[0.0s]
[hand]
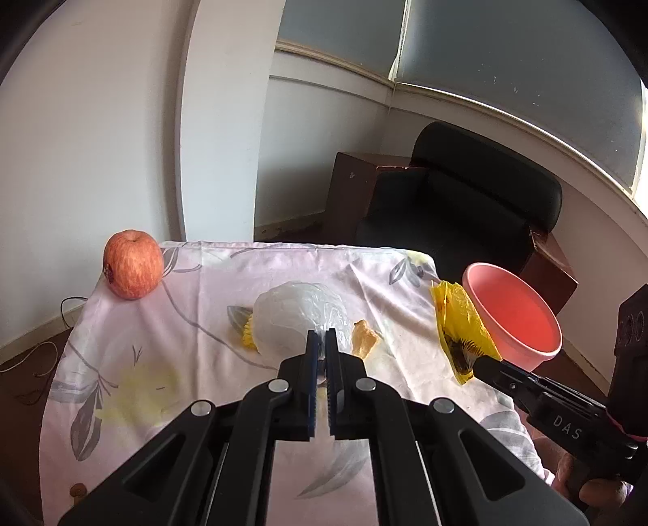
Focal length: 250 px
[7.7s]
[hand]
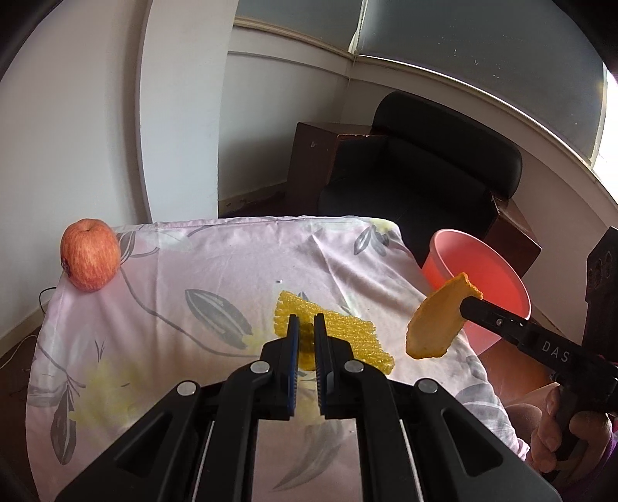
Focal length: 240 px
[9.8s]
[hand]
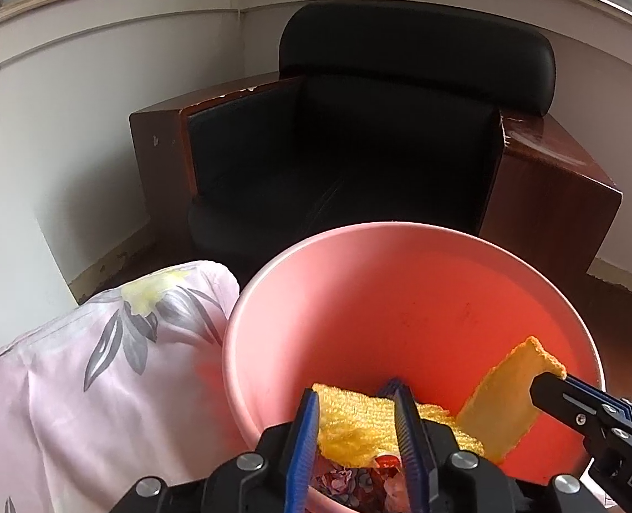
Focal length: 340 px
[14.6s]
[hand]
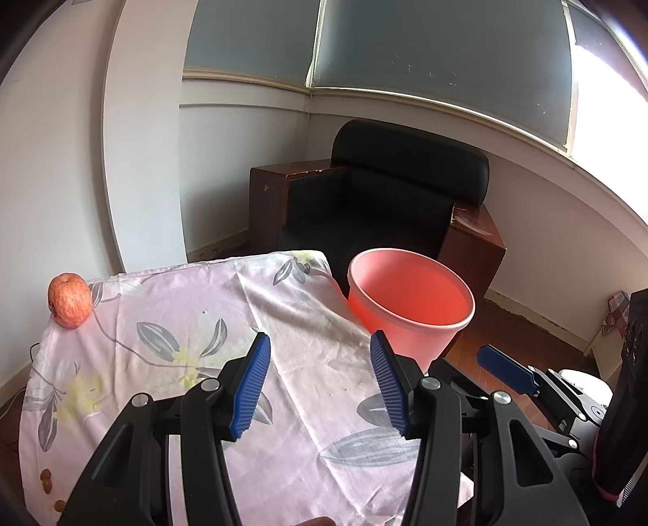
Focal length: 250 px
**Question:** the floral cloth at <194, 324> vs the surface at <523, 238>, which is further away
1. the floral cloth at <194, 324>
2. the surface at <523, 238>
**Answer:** 2.

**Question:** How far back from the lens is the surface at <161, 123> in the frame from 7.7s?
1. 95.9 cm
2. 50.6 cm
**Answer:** 2.

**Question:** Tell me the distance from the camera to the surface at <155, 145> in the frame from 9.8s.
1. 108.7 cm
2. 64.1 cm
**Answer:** 2.

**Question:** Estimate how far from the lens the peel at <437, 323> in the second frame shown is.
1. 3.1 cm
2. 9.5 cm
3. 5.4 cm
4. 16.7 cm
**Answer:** 4.

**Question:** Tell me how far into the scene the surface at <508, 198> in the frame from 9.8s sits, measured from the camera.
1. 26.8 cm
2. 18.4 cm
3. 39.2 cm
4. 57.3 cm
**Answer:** 3.

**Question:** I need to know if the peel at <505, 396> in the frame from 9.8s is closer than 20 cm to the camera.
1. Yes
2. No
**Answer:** 1.

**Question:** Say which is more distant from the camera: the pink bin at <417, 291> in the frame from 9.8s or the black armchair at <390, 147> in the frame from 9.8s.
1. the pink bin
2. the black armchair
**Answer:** 2.

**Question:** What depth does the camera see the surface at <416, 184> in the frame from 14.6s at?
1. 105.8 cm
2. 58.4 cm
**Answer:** 1.

